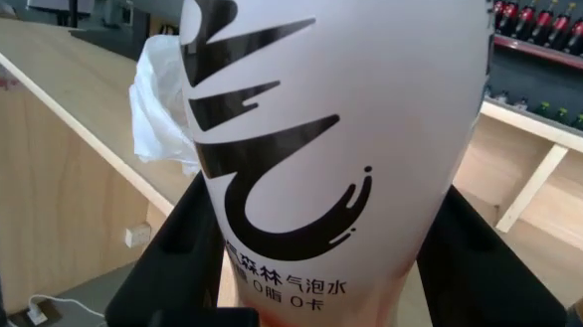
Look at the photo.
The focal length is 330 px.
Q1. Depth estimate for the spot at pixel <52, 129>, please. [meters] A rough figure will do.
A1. Around 1.01 m.

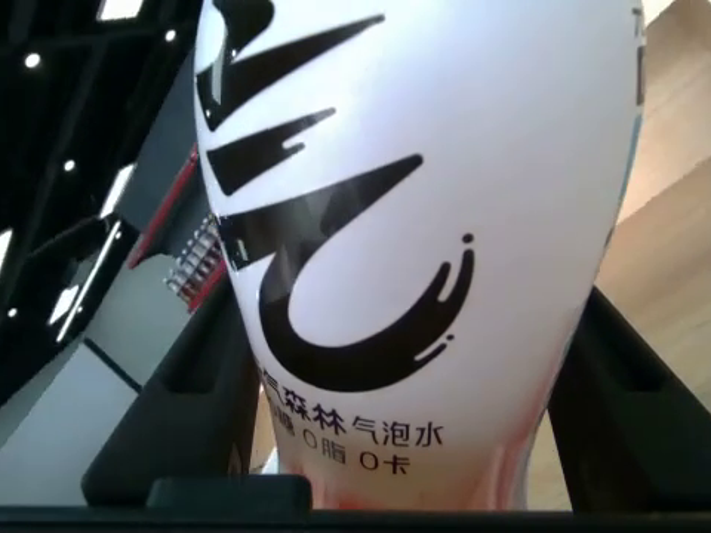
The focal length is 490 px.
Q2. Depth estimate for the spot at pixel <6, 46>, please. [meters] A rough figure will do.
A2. Around 2.58 m.

